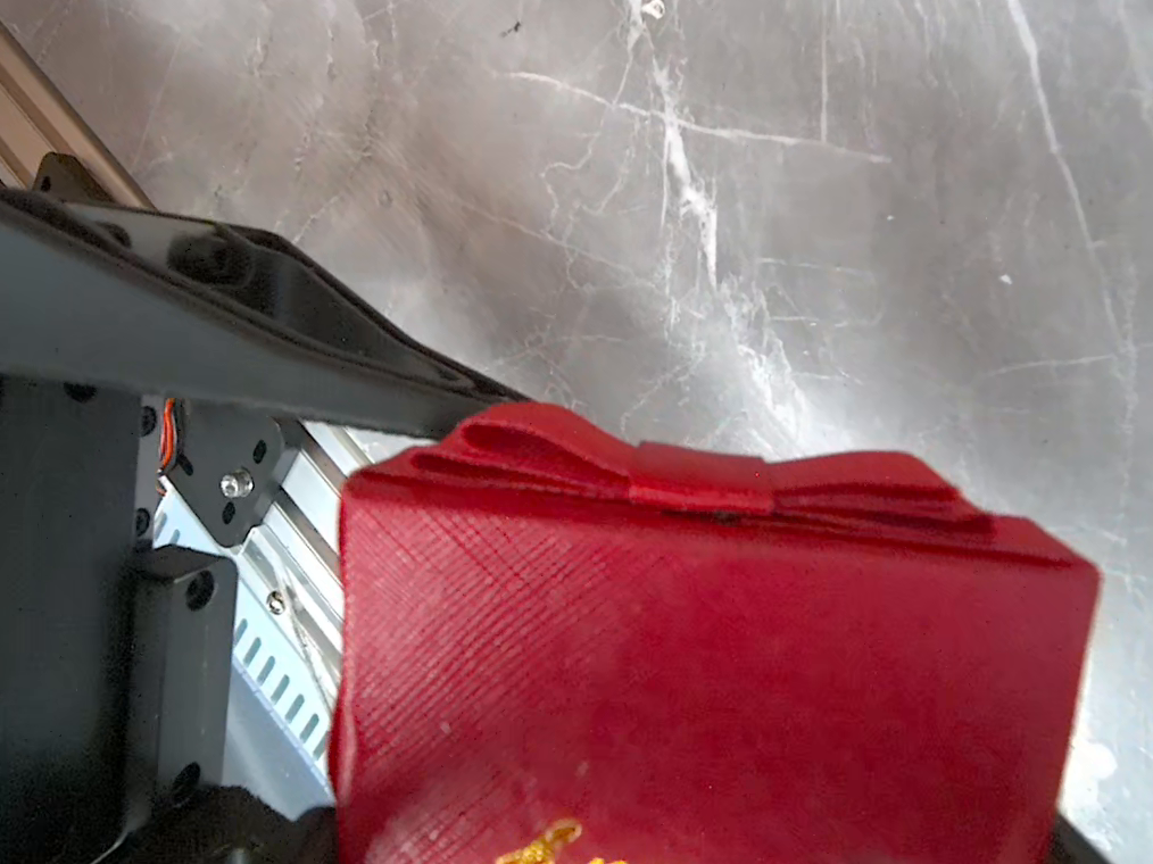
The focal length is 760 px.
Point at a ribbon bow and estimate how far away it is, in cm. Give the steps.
Pixel: (672, 474)
Opposite edges: (448, 436), (981, 509)
Size in the image = sqrt((981 - 448)^2 + (509 - 436)^2) = 538 px
Physical size: about 6.3 cm
Depth = focal length * physical size / size in the image = 760 * 6.3 / 538 = 8.9 cm
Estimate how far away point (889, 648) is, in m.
0.08
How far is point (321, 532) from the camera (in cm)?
33.3
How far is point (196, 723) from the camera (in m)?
0.16
